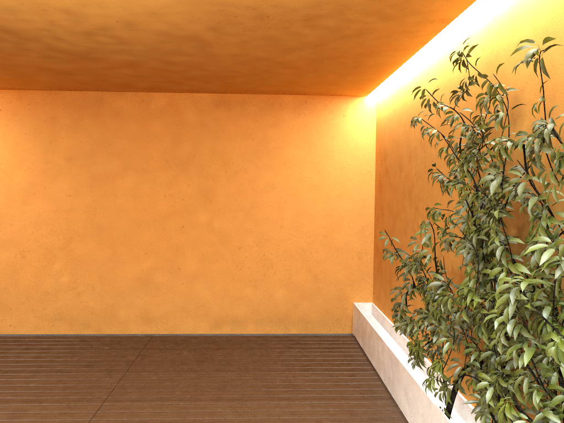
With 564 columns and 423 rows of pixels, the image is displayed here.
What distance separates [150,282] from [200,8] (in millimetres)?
3841

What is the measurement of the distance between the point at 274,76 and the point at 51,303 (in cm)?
390

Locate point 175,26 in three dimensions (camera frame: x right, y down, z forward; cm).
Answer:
(-77, -133, 352)

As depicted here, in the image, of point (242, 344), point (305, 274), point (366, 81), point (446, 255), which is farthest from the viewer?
point (305, 274)

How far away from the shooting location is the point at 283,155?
20.0 ft

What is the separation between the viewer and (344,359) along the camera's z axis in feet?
17.2

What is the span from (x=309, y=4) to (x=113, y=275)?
4.32m

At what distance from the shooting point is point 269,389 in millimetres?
4459

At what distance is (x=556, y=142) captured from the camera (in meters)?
2.37

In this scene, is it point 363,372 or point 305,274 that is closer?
point 363,372

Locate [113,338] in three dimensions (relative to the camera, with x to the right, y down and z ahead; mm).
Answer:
(-2031, 1533, 5896)

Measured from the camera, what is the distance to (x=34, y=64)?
465 cm

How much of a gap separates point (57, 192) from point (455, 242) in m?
4.97

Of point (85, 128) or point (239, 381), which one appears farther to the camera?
point (85, 128)

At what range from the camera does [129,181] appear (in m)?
6.03

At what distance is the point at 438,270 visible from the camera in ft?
10.4

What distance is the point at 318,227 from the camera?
6.15m

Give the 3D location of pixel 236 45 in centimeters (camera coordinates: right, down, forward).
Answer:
(-37, -135, 397)

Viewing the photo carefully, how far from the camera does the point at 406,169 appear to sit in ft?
15.8

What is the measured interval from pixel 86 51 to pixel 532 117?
3521 mm

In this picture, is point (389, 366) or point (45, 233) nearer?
point (389, 366)

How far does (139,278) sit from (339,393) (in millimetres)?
2967

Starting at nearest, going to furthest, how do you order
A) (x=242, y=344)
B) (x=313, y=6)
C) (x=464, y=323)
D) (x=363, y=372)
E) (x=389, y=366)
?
1. (x=464, y=323)
2. (x=313, y=6)
3. (x=389, y=366)
4. (x=363, y=372)
5. (x=242, y=344)
